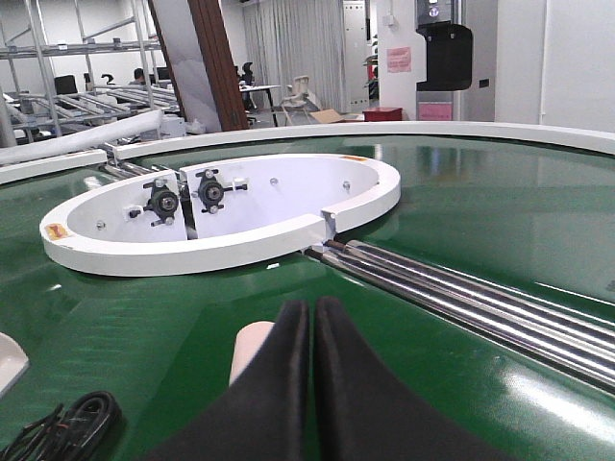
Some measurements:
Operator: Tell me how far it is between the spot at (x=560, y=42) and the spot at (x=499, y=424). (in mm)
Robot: 3444 millimeters
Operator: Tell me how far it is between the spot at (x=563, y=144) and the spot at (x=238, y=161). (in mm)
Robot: 776 millimeters
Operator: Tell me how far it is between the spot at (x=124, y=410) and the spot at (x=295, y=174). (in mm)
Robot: 803 millimeters
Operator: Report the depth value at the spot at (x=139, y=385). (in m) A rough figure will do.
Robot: 0.42 meters
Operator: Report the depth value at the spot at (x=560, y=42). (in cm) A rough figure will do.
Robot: 315 centimeters
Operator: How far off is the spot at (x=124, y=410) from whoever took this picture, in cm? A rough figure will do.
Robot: 39 centimeters
